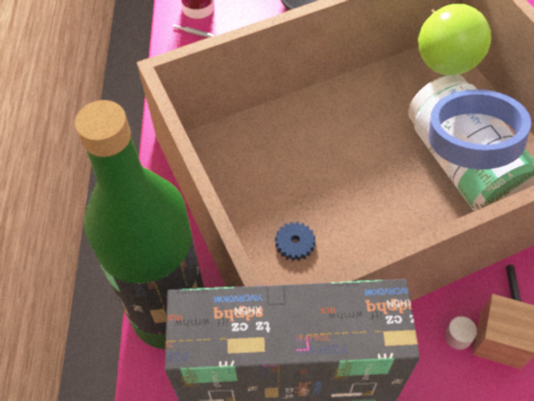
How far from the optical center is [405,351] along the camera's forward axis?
43.5 centimetres

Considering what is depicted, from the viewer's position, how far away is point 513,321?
0.603m

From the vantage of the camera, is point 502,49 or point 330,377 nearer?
point 330,377

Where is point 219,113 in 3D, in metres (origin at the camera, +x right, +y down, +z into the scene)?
(-0.055, -0.100, 0.770)

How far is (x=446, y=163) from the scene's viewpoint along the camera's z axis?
0.693 m

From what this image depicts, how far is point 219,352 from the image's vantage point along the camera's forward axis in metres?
0.436

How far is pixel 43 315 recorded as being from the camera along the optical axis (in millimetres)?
1436

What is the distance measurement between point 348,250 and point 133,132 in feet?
4.351

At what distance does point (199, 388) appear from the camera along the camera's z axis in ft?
1.539

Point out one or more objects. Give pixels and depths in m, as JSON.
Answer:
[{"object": "cap", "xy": [460, 332], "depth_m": 0.623}, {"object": "bottle", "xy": [135, 224], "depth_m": 0.463}]

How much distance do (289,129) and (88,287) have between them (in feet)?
3.433

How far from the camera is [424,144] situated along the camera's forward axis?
75.6 cm

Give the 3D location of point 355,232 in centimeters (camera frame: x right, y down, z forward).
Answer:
(9.2, 3.3, 69.9)

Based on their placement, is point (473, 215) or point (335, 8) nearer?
point (473, 215)

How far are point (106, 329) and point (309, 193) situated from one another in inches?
40.34

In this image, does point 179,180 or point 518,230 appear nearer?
point 518,230

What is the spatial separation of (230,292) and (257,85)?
1.177 feet

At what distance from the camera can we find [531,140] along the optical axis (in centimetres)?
75.7
